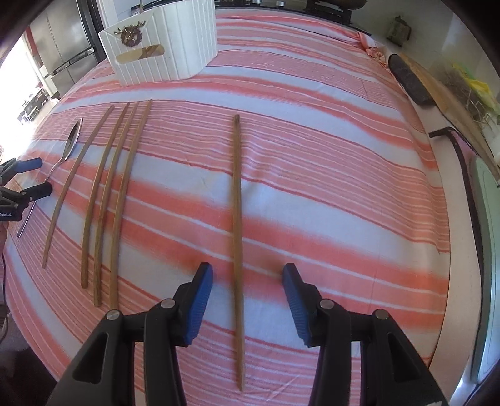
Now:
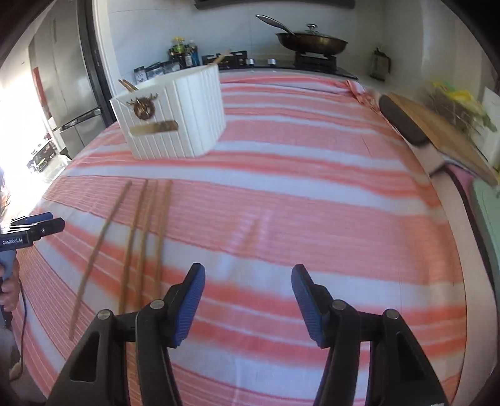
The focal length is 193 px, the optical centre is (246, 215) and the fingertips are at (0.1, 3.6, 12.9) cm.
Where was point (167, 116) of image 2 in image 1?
[153, 41]
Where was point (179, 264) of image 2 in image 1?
[147, 176]
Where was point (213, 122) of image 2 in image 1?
[202, 47]
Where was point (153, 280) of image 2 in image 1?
[119, 193]
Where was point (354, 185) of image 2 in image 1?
[344, 119]
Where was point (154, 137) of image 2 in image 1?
[140, 63]
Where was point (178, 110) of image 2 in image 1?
[165, 34]
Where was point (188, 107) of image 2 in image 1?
[176, 32]
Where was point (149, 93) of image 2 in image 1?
[136, 21]
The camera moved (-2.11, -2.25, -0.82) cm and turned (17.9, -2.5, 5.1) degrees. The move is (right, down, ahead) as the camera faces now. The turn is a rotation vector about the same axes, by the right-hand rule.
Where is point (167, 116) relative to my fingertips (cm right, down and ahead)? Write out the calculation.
In image 1: (153, 41)
Lens distortion: too large to triangulate
Estimated depth: about 22.0 cm
Right of the camera: about -10.7 cm
Down from the camera: about -13.5 cm
Offset = (right, down, depth) - fingertips = (-10.7, -13.5, 22.0) - (0.1, 3.6, 12.9) = (-10.8, -17.1, 9.1) cm
Would closing now pinch that exact spot? no
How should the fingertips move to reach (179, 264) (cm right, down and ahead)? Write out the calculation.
In image 1: (147, 176)
Lens distortion: too large to triangulate
Estimated depth: about 16.6 cm
Right of the camera: about -6.1 cm
Down from the camera: about 4.4 cm
Offset = (right, down, depth) - fingertips = (-6.1, 4.4, 16.6) - (0.1, 3.6, 12.9) = (-6.2, 0.8, 3.7) cm
Would closing now pinch that exact spot? no
